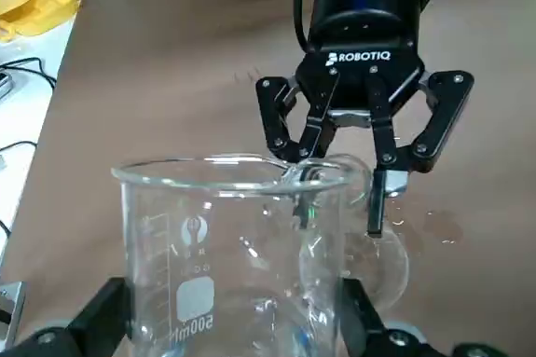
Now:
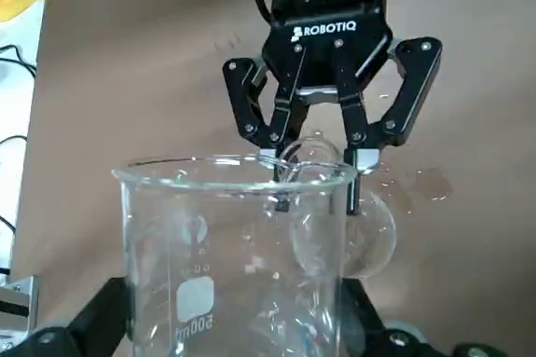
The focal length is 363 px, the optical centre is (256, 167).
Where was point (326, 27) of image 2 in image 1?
[361, 55]
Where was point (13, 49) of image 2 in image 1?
[36, 62]
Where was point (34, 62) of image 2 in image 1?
[55, 75]
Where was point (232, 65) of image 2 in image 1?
[266, 83]
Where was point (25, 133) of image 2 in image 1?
[36, 140]
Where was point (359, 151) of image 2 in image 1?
[388, 172]
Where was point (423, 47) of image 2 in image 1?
[455, 79]
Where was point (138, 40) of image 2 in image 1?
[160, 65]
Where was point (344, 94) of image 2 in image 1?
[377, 116]
